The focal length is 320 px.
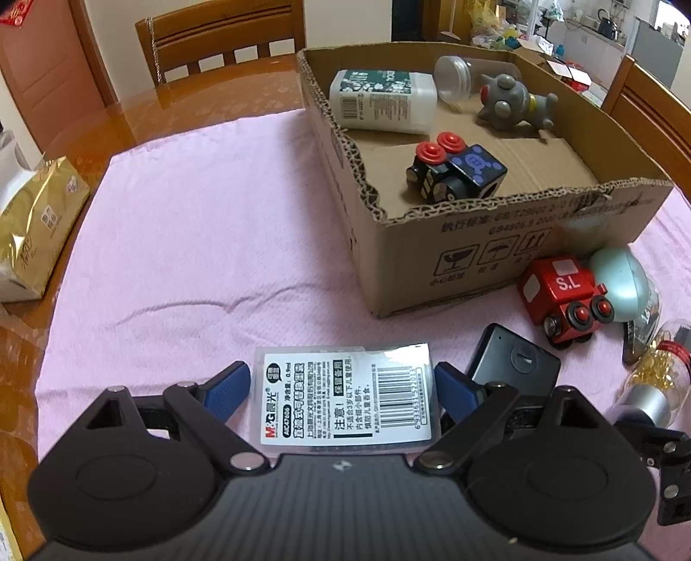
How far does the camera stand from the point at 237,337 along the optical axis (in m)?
0.165

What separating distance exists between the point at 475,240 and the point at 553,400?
0.074 metres

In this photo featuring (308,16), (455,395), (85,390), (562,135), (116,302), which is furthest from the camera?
(308,16)

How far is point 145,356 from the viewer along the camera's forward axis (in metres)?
0.159

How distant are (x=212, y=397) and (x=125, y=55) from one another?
2.207 metres

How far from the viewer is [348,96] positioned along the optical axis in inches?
8.24

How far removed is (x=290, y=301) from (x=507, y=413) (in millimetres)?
127

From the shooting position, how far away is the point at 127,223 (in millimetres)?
219

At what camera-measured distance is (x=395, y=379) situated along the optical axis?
0.431ft

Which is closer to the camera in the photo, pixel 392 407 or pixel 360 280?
pixel 392 407

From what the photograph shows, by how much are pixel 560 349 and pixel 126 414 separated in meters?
0.205

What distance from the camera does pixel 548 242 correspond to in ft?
0.478

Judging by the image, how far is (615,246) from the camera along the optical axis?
176mm

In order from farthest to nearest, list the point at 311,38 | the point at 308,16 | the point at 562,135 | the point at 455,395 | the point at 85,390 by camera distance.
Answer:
1. the point at 311,38
2. the point at 308,16
3. the point at 562,135
4. the point at 85,390
5. the point at 455,395

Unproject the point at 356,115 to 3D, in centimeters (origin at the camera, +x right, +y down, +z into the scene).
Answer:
(1.2, -13.5, 22.2)

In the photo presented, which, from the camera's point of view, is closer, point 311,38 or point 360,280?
point 360,280

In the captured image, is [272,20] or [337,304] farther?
[272,20]

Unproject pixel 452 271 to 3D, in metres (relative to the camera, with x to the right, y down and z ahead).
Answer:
(0.052, -0.009, 0.144)

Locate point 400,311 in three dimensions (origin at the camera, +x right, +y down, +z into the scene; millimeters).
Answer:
(31, 11, 170)

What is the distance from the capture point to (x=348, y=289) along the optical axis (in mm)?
179

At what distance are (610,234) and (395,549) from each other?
0.224m

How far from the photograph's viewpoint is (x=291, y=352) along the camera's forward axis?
0.142 metres

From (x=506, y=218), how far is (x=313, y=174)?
0.157 metres
